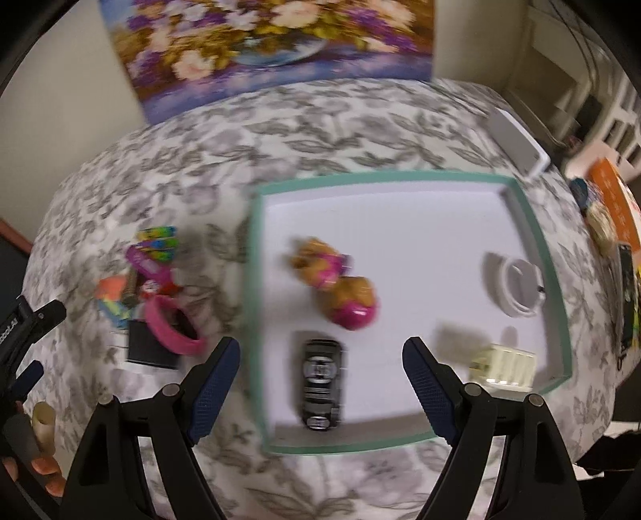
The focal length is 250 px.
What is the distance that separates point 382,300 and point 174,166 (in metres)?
0.320

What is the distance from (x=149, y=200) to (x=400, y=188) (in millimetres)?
326

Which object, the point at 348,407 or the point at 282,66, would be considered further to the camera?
the point at 282,66

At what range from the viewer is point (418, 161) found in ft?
0.820

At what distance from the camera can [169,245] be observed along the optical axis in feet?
0.757

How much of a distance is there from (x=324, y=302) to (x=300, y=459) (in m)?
0.136

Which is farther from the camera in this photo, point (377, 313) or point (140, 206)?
point (140, 206)

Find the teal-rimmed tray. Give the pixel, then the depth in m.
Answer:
(401,176), 0.215 m

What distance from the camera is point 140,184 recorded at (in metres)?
0.294

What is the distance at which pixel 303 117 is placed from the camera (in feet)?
0.951

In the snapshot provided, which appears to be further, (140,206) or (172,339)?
(140,206)

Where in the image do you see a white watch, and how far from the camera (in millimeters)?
(517, 290), 184 millimeters

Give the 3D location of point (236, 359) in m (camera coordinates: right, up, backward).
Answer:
(-0.039, -0.040, -0.107)

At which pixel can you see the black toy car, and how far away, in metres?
(321, 382), 0.155 metres

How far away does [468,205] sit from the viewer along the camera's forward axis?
222mm

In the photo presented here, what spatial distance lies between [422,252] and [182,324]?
0.230m

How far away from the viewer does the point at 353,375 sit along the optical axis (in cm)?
18.0

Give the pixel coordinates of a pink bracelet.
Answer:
(172, 328)

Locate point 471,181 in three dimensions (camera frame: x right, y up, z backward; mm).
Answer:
(163, 101, -214)

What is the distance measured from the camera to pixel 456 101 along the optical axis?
11.62 inches

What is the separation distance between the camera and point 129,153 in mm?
342
